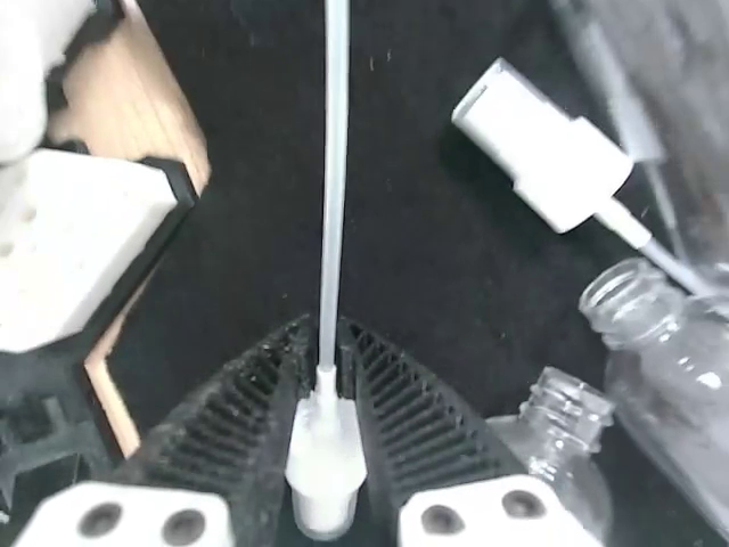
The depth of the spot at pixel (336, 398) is 12.6 cm.
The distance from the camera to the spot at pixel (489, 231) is 14.4 cm.
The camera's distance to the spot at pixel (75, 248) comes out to 13.1 cm.
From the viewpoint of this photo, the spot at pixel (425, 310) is 14.6 cm away.
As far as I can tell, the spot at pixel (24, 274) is 13.1 cm from the camera.
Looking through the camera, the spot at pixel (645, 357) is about 11.8 cm away.
